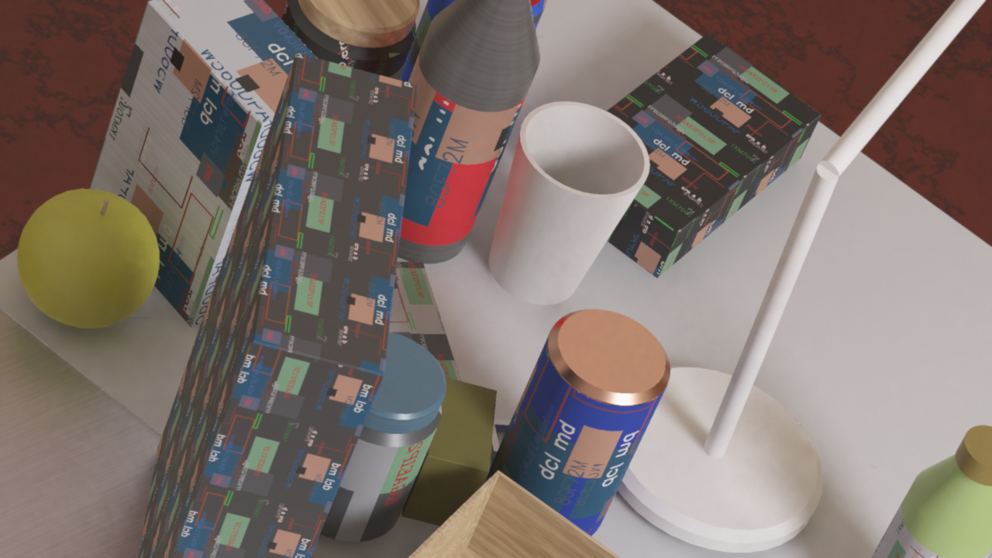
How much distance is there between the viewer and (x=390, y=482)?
200.7 cm

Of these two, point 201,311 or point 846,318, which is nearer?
point 201,311

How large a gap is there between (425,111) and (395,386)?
20.7 centimetres

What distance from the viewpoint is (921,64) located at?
6.449 ft

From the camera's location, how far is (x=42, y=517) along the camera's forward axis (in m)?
2.00

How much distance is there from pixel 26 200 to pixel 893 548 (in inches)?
55.38

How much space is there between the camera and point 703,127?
7.525 ft

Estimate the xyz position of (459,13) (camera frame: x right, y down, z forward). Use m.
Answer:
(-0.019, -0.142, 2.105)

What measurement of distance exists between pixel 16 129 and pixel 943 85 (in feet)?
3.07

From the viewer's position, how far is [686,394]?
2.17 meters

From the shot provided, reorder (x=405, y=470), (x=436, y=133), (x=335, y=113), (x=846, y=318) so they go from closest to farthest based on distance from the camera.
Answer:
(x=335, y=113) < (x=405, y=470) < (x=436, y=133) < (x=846, y=318)

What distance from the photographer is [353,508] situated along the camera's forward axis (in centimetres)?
201.6

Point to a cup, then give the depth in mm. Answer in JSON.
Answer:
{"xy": [563, 198], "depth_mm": 2137}

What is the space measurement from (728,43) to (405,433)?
1784 mm

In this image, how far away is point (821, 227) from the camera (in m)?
2.32

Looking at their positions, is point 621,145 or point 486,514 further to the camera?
point 621,145

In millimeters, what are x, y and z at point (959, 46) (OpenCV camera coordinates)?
(450, -226, 3826)

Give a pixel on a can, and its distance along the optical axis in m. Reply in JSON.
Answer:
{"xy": [584, 413], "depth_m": 2.006}

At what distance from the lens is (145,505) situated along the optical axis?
202.1 centimetres
